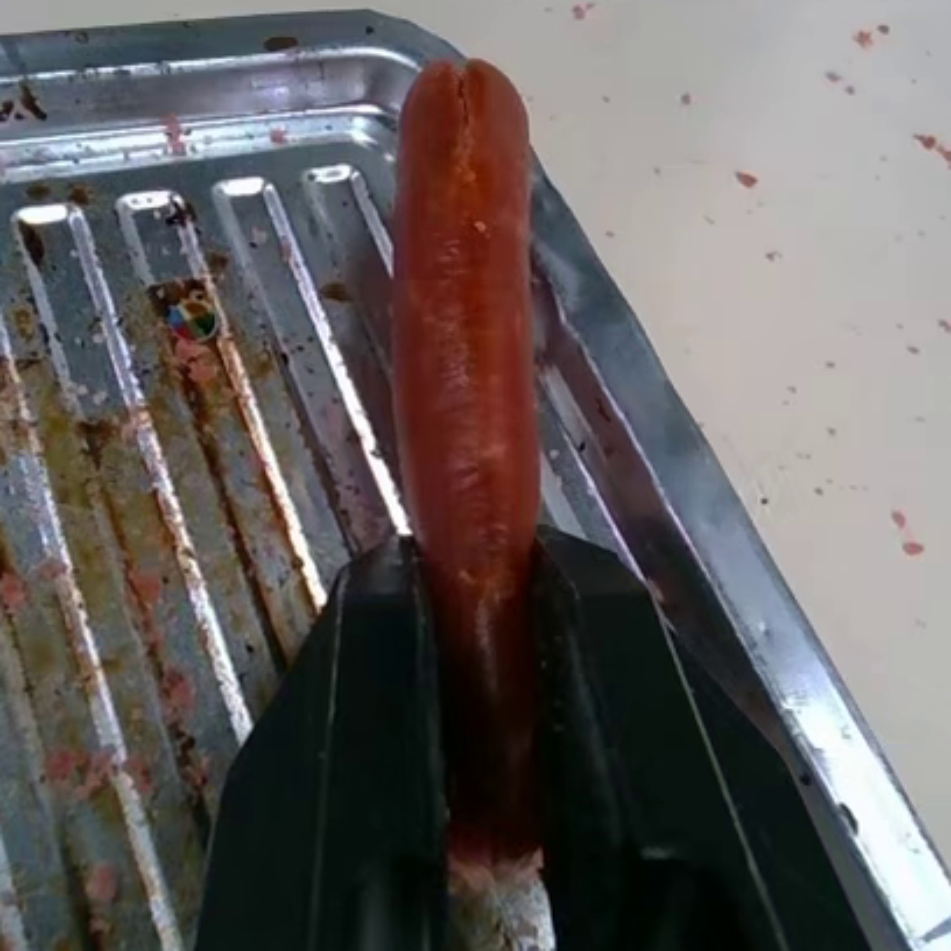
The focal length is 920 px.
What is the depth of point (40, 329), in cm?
11.3
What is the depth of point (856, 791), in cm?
10.4
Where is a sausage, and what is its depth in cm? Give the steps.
Pixel: (467, 395)
Edges: (457, 64), (477, 866)
Size in pixels = √((477 − 457)² + (866 − 64)²) = 802 px
Real size ≈ 9.0 cm
Depth = focal length × real size ÷ size in pixels = 920 × 9.0 ÷ 802 = 10.3 cm
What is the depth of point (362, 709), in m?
0.069
